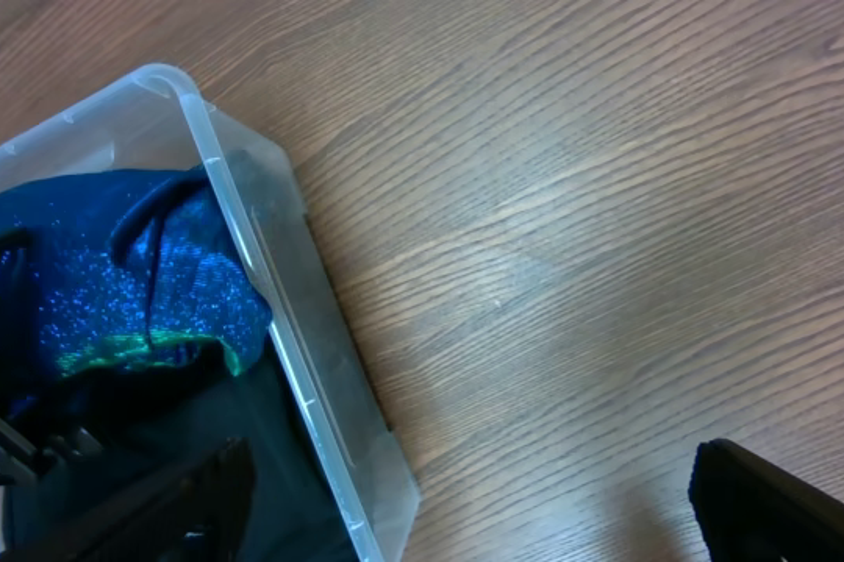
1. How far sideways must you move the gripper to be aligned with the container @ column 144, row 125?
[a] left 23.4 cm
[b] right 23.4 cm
a
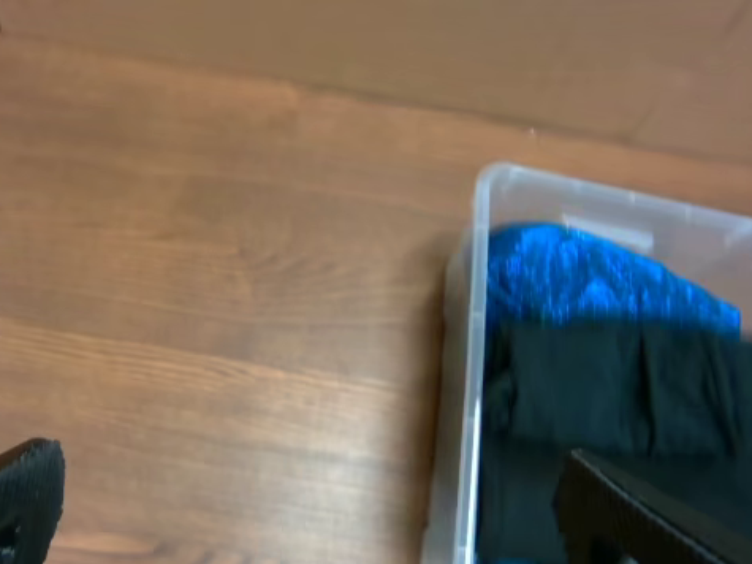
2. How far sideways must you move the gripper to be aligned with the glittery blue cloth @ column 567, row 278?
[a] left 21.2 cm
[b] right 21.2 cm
b
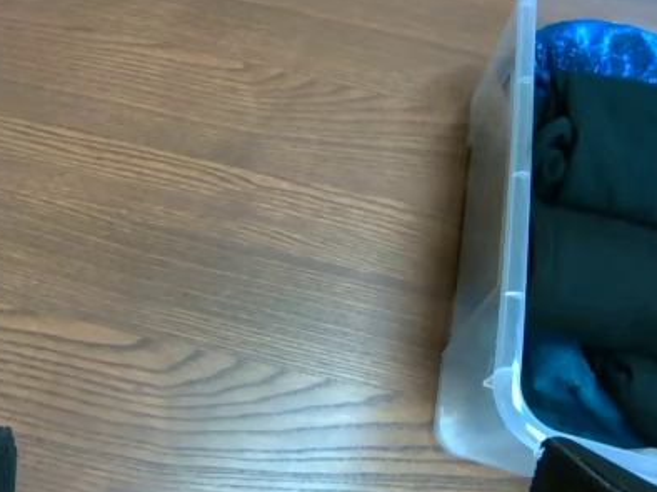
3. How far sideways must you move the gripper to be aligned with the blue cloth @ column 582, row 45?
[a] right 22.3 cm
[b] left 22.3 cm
a
